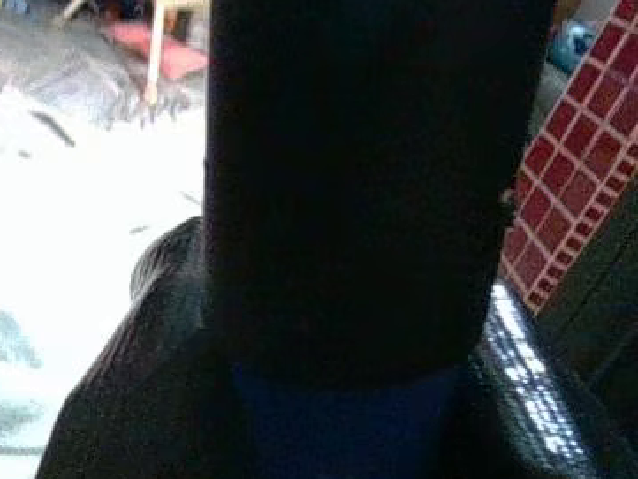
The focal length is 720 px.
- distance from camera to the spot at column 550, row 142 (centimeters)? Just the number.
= 91.3
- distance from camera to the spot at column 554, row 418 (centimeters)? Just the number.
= 6.1
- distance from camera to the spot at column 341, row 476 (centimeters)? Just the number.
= 6.2
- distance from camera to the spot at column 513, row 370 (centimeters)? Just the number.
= 6.4
